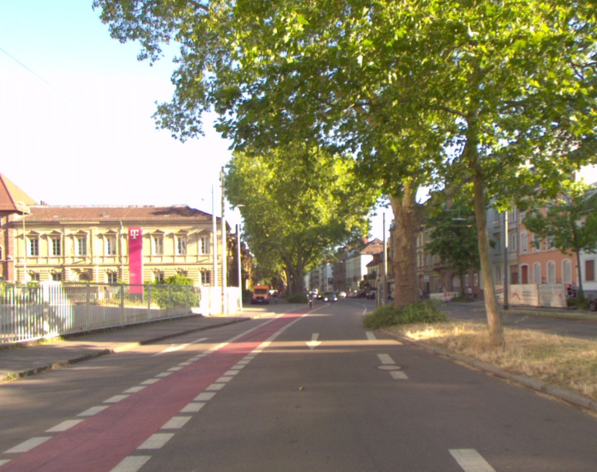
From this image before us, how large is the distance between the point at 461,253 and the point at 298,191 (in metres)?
32.5

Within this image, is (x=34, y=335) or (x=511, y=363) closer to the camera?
(x=511, y=363)

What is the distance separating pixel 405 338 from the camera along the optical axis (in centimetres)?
1349

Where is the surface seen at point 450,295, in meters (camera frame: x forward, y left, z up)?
(55.98, -19.06, -7.62)

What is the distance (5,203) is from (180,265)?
21.4 metres

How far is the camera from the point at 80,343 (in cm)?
1523

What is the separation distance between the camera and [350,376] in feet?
27.6

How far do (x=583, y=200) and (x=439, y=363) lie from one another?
31595mm

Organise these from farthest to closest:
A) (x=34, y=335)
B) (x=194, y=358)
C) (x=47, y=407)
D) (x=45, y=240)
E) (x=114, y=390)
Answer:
1. (x=45, y=240)
2. (x=34, y=335)
3. (x=194, y=358)
4. (x=114, y=390)
5. (x=47, y=407)

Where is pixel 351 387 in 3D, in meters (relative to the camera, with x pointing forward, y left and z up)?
(7.48, -0.91, -2.58)

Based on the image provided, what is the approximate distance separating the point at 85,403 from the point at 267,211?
168 feet

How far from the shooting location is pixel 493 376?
25.2ft

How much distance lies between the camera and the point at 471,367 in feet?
27.9

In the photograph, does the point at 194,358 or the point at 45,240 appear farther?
the point at 45,240

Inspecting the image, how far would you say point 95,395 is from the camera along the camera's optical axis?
7.74 metres

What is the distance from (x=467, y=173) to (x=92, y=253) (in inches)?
2081

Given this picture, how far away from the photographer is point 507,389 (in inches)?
272

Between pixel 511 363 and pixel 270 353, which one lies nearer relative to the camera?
pixel 511 363

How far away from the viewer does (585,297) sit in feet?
109

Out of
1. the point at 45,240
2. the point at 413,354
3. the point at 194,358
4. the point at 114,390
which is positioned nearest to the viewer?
the point at 114,390

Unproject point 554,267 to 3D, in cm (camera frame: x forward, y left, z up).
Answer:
(4368, -2484, -320)

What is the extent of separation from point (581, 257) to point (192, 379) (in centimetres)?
3394

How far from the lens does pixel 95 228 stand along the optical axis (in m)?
55.1
